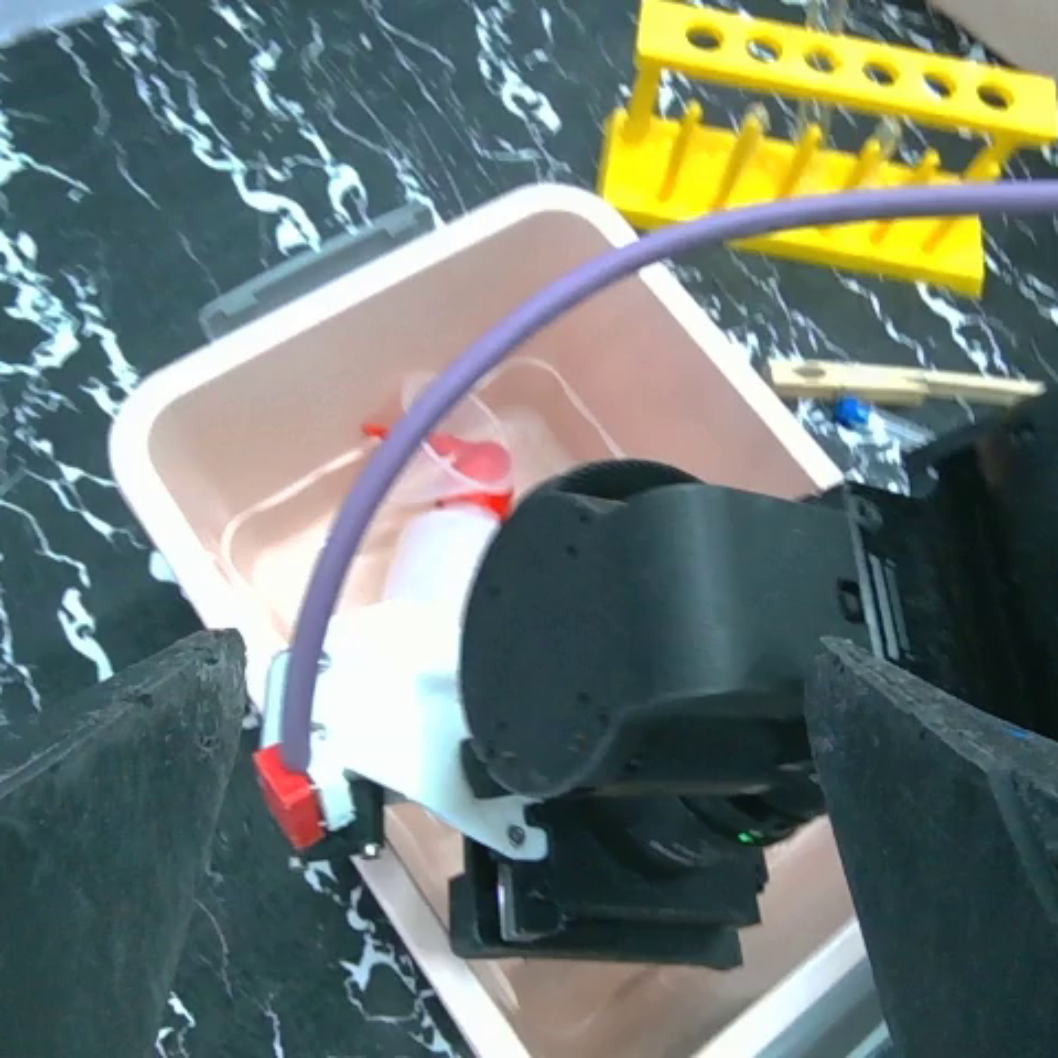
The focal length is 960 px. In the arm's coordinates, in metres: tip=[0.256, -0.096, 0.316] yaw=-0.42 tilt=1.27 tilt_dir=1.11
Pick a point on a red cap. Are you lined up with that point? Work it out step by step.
Red cap: at (289, 792)
Where the gripper would land if lowered straight down: (500, 696)
Error right in the picture ≈ -0.044 m
Error up in the picture ≈ -0.010 m
Picture right, in the arm's axes = (cos(yaw), sin(yaw)) = (cos(-0.42), sin(-0.42)) = (0.913, -0.408)
Picture up, in the arm's axes = (-sin(yaw), cos(yaw)) = (0.408, 0.913)
Move = error right × picture right + error up × picture up = -0.044 × (0.913, -0.408) + (-0.010) × (0.408, 0.913) = (-0.044, 0.009) m
New position = tip + move = (0.256, -0.096) + (-0.044, 0.009) = (0.212, -0.087) m
Distance to move = √((-0.044)² + 0.009²) = 0.045 m
Lined up (within 0.02 m)? 0.045 ≥ 0.02, so no
